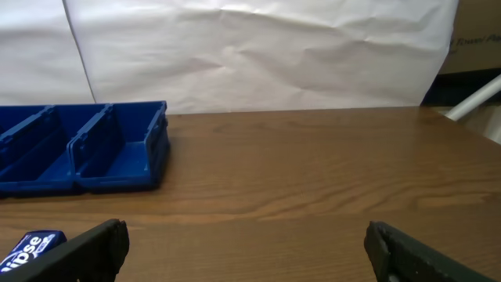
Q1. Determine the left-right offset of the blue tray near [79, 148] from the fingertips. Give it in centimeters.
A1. Maybe 23.0 centimeters left.

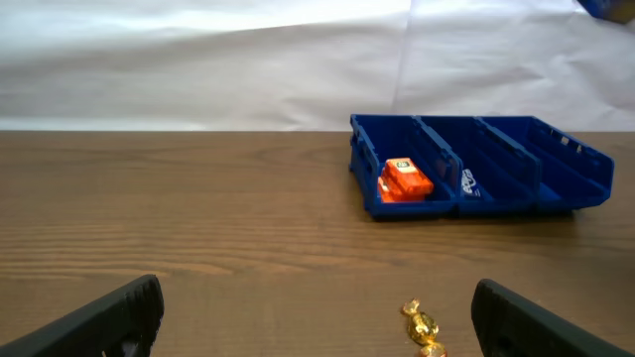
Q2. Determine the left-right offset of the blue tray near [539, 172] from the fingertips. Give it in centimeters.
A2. Maybe 25.0 centimeters right.

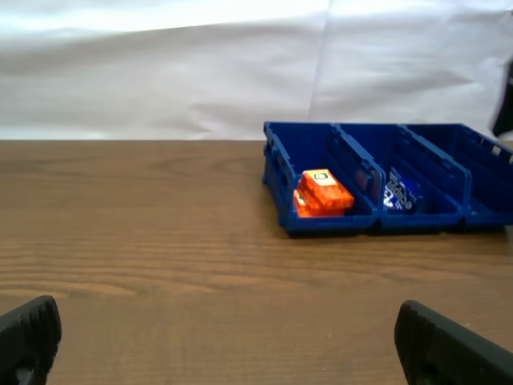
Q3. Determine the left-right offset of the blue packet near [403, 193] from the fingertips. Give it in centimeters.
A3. Maybe 20.2 centimeters right.

